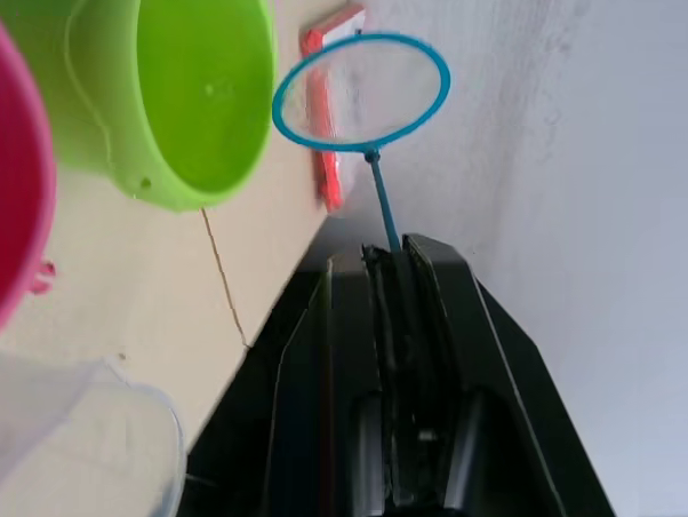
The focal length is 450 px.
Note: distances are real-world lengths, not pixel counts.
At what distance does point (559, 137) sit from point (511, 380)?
661 millimetres

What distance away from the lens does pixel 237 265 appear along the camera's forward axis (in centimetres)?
41.5

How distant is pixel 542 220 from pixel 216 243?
21.50 inches

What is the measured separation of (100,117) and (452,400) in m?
0.160

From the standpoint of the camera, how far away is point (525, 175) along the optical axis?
678 millimetres

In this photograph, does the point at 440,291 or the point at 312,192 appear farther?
the point at 312,192

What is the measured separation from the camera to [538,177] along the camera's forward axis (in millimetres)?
673

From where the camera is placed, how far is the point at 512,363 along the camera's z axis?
0.061 m

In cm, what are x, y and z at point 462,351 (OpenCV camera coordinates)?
(1.6, 1.3, 6.1)

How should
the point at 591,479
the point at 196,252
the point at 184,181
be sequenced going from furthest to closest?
the point at 196,252, the point at 184,181, the point at 591,479

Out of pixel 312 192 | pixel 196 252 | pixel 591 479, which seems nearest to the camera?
pixel 591 479

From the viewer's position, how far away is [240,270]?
420mm

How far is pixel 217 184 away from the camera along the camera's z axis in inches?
8.52

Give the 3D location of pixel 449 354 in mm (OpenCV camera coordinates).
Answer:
(15, 13, 62)

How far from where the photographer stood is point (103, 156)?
192mm

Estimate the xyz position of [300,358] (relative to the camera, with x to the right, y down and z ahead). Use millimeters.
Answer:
(-6, 14, 64)

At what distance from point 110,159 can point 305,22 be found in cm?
35.5

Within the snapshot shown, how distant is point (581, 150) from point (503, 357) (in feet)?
2.193

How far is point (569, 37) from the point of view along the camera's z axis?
1.793ft

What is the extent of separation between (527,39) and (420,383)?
0.623 meters

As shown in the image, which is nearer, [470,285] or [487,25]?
[470,285]

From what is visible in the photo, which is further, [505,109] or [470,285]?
[505,109]

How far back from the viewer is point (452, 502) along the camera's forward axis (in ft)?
0.215
